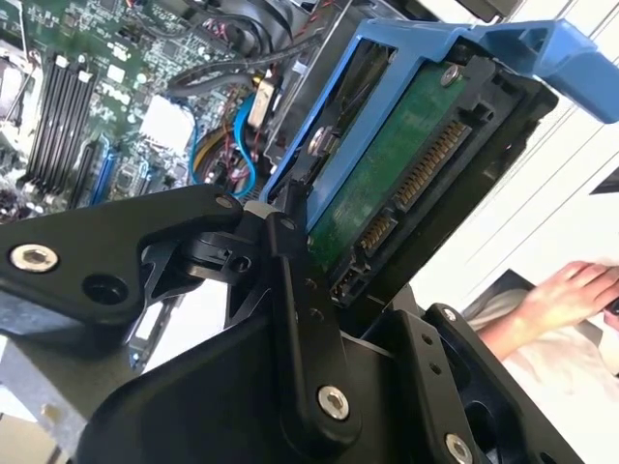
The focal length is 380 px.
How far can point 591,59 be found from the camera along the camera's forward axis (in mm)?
74

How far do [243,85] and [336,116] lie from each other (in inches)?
9.65

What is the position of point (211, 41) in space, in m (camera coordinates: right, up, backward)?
(-0.088, 0.173, -0.347)

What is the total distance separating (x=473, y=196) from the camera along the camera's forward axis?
0.305 feet

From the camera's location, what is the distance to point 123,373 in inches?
2.59

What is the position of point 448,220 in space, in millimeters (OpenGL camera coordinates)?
(35, 2, -97)

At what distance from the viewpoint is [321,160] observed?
15.0cm

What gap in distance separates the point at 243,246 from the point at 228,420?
5.2 centimetres

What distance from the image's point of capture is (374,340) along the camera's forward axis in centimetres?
11.1

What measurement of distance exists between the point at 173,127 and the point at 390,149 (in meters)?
0.33

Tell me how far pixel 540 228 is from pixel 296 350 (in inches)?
18.92

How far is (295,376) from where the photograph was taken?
0.07 meters

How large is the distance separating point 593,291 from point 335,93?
632 millimetres

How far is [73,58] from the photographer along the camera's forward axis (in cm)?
35.5

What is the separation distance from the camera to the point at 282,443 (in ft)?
0.20

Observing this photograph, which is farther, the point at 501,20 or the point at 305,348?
the point at 501,20

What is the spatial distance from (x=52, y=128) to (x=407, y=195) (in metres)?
0.42

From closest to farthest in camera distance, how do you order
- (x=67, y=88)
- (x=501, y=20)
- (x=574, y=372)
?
(x=501, y=20) < (x=67, y=88) < (x=574, y=372)

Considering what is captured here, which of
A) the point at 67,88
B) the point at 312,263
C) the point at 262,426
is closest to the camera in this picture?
the point at 262,426

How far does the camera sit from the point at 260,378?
71 mm

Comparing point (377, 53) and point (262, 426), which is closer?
point (262, 426)

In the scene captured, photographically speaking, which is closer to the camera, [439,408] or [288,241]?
[439,408]

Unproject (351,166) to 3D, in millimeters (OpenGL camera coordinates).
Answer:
(14, 20, -122)
